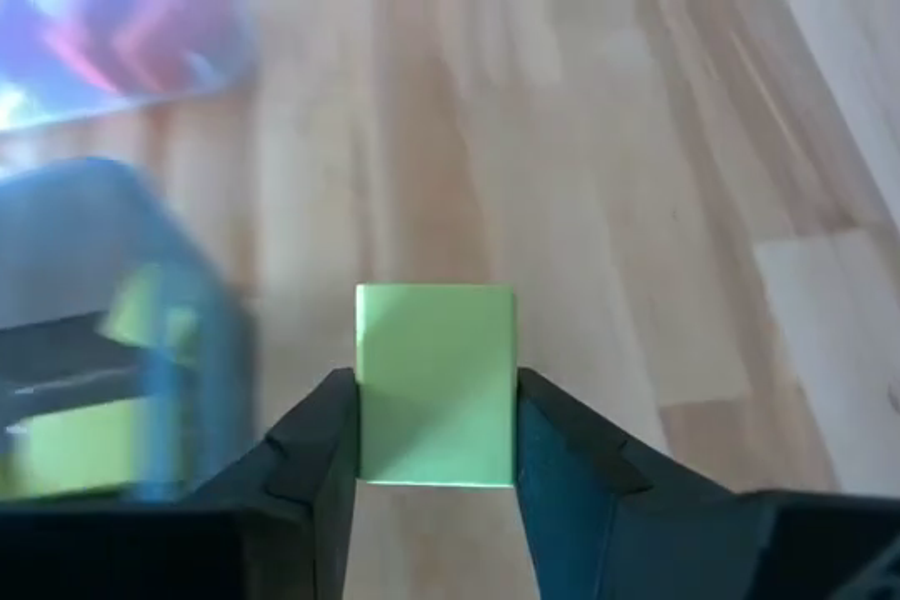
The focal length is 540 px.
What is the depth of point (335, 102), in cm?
24.7
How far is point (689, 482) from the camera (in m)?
0.065
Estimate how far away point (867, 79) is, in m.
0.196
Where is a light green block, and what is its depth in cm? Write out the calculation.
Pixel: (437, 330)
Edges: (436, 285), (436, 484)
Size in pixels = 484 - 285 = 199 px
Real size: about 3.6 cm
Depth = focal length * real size / size in pixels = 540 * 3.6 / 199 = 9.8 cm
